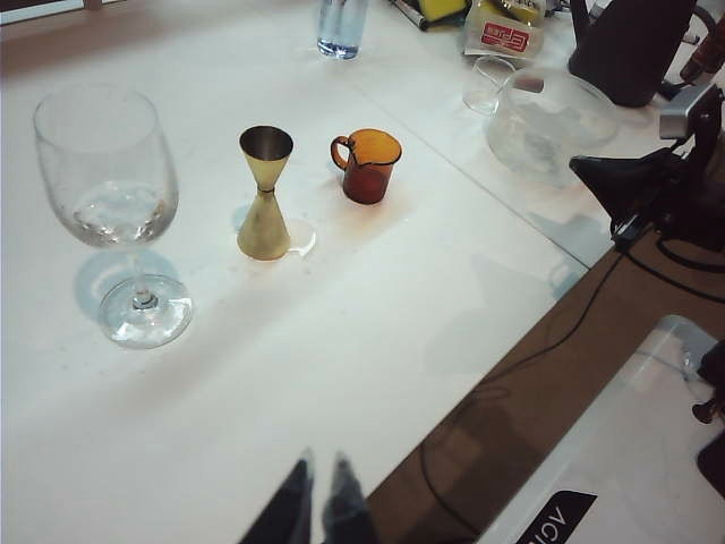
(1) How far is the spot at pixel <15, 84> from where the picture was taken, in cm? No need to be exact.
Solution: Estimated at 57 centimetres.
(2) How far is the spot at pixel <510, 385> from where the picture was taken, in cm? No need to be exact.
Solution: Estimated at 136 centimetres.
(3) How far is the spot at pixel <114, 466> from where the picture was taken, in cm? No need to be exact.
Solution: Estimated at 37 centimetres.
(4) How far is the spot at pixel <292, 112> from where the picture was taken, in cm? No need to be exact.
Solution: Estimated at 64 centimetres.
